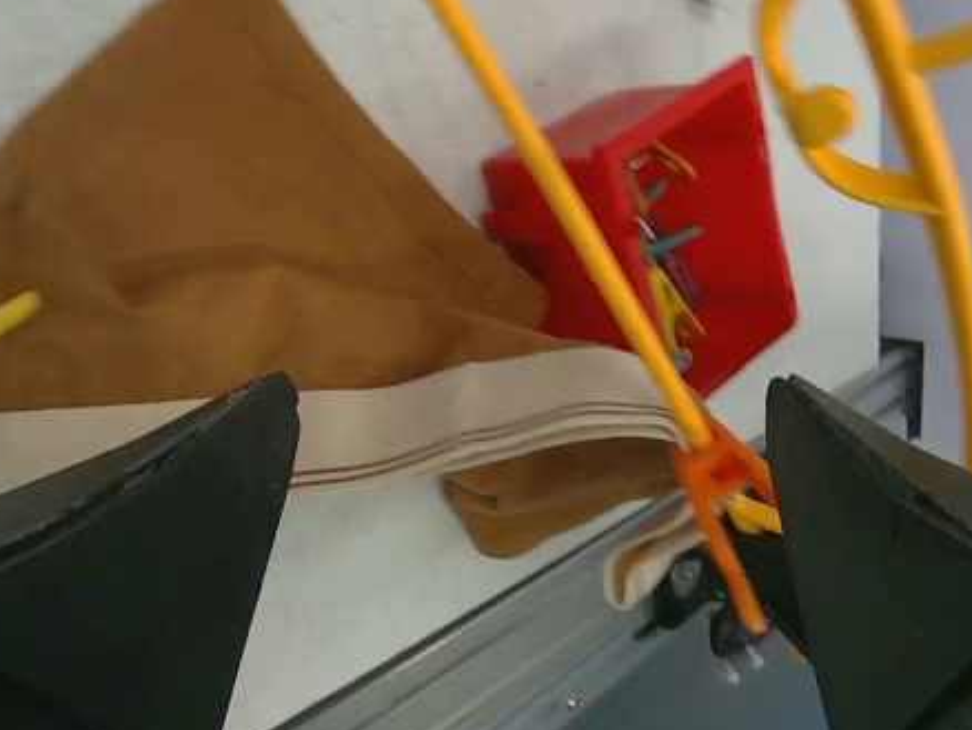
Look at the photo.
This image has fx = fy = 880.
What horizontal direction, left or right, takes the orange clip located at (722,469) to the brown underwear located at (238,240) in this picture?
left
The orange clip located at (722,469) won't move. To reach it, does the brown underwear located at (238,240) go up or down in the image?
down
